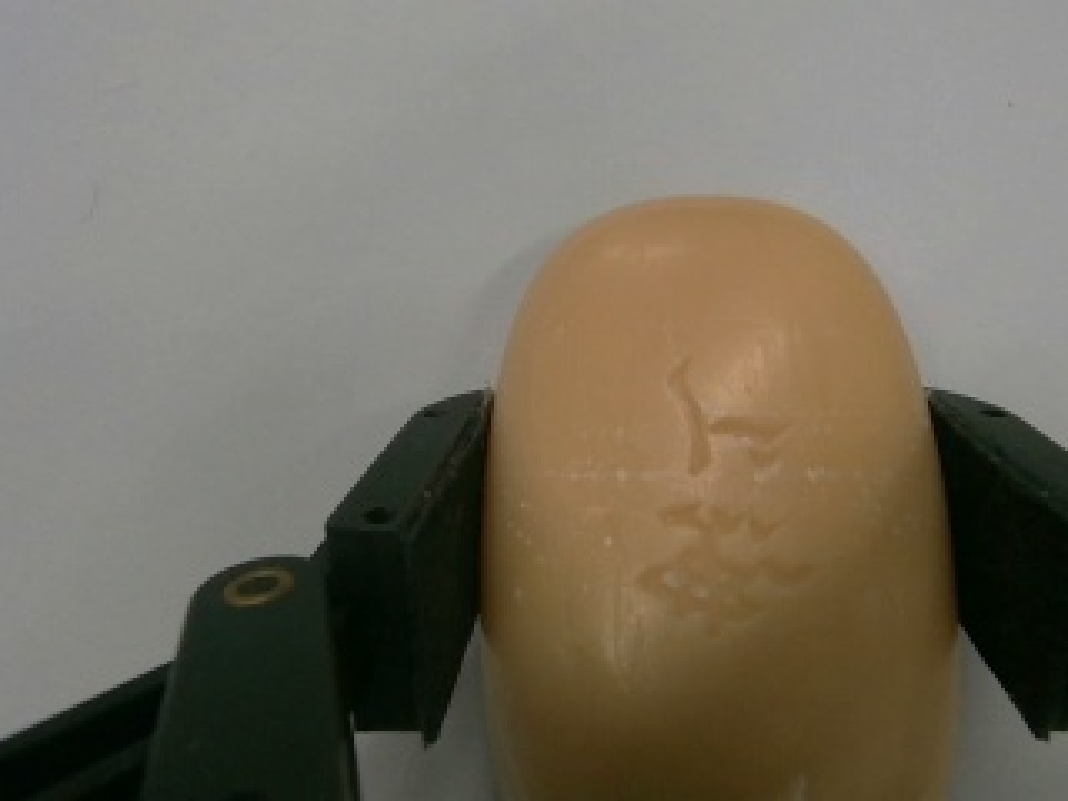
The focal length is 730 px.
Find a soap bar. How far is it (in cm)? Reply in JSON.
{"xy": [719, 599], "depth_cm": 7.2}
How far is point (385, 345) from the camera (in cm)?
11.8
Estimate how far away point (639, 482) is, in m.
0.076
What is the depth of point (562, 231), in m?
0.124
